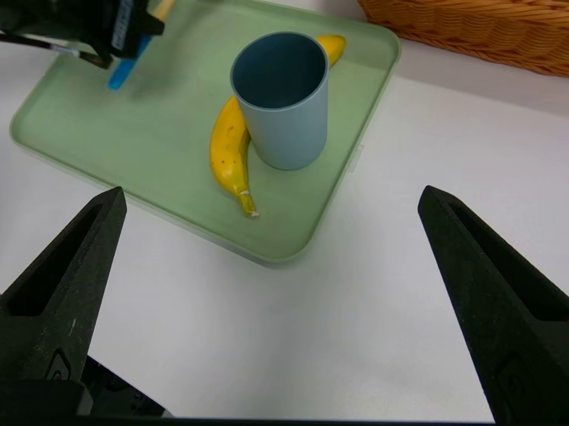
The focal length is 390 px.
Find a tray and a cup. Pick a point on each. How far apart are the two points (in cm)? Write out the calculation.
Tray: pixel (128, 135), depth ≈ 41.8 cm
Cup: pixel (280, 68), depth ≈ 31.6 cm
Difference across the image ≈ 15.8 cm
Depth difference = 41.8 - 31.6 = 10.2 cm
Total distance = √(difference across the image² + depth difference²) = √(15.8² + 10.2²) = 18.8 cm
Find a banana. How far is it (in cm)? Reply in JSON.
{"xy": [230, 136], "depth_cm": 34.9}
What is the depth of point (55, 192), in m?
0.41
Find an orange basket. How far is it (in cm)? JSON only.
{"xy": [544, 36], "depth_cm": 30.0}
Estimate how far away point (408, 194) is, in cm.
33.2
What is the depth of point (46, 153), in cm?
43.5
